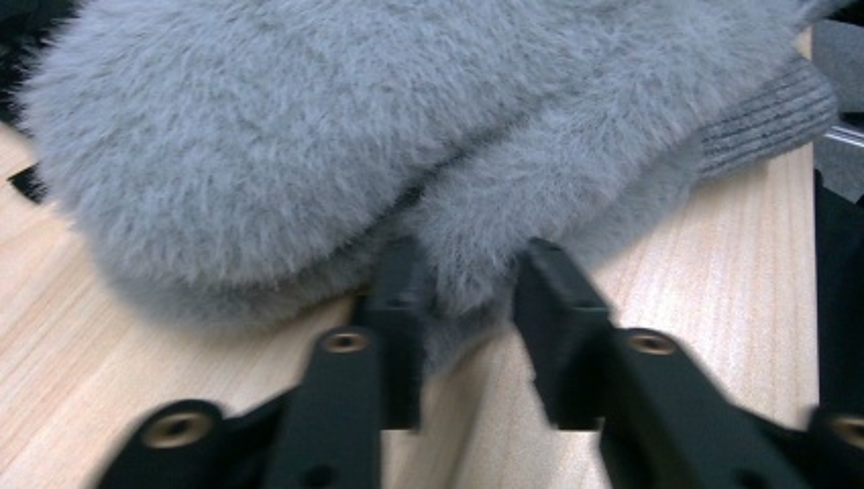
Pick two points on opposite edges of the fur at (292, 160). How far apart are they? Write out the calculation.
True size ≈ 19.3 cm
Endpoints: (39, 160), (750, 160)
Size in pixels = 750 - 39 = 711 px
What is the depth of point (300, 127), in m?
0.101
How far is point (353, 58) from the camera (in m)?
0.105
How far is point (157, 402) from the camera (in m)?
0.119
